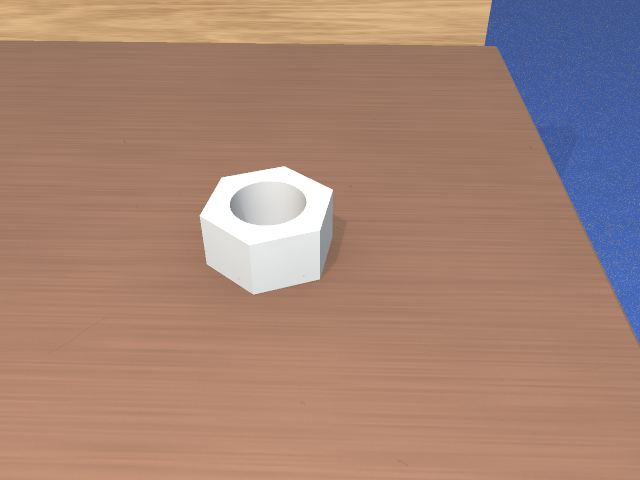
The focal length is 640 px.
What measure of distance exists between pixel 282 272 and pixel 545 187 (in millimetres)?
115

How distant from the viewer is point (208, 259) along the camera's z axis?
0.21 metres

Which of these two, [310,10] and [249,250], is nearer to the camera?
[249,250]

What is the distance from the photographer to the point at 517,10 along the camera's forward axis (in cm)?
270.1

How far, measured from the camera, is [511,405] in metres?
0.17

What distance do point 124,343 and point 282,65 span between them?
19.9 cm

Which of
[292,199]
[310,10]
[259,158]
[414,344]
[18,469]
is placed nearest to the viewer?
[18,469]

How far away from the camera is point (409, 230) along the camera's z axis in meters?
0.23

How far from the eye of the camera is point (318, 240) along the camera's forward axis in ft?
0.65

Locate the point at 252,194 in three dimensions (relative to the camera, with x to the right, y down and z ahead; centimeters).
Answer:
(-2.3, -1.5, 21.7)

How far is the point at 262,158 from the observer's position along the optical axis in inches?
10.47

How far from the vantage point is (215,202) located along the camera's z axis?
0.21 meters

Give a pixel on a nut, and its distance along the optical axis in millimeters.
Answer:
(270,246), 192 millimeters

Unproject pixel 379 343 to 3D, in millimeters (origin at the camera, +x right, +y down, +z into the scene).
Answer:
(17, 30, 186)

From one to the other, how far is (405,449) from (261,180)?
0.10 metres

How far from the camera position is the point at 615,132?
6.194 feet

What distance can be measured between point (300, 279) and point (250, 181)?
1.51 inches

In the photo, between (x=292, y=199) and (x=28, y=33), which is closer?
(x=292, y=199)
